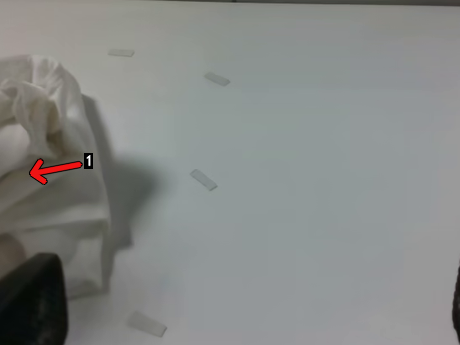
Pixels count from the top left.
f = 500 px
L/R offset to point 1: Left 0.13 m
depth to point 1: 0.31 m
